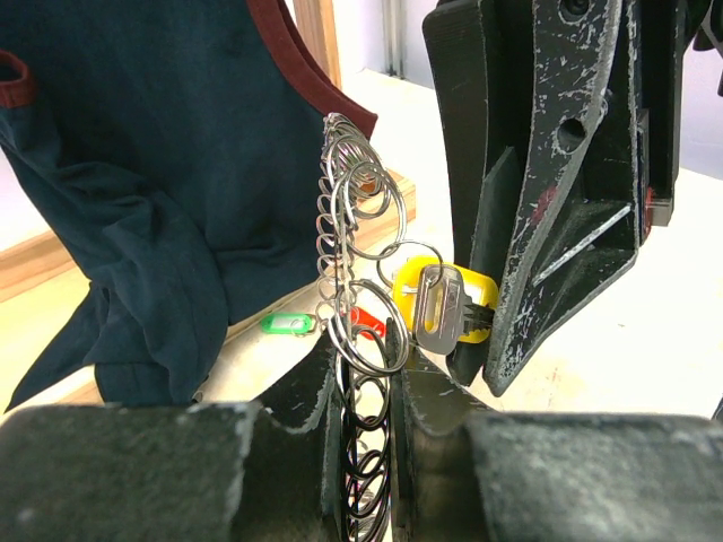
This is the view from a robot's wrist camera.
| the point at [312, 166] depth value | 32.5 cm. |
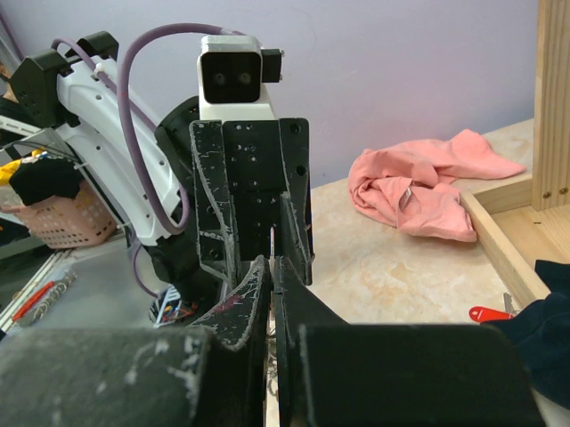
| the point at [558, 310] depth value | 31.0 cm. |
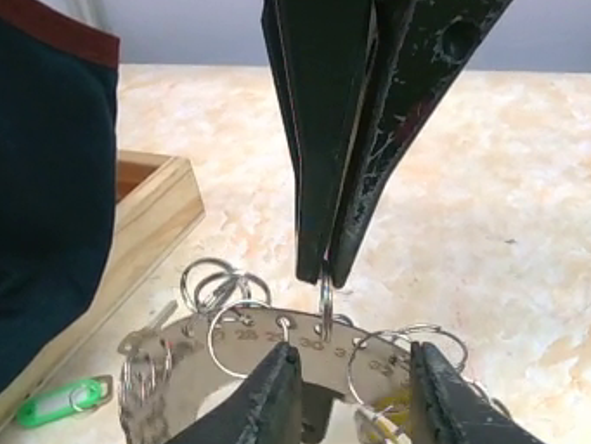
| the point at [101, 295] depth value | 45.8 cm. |
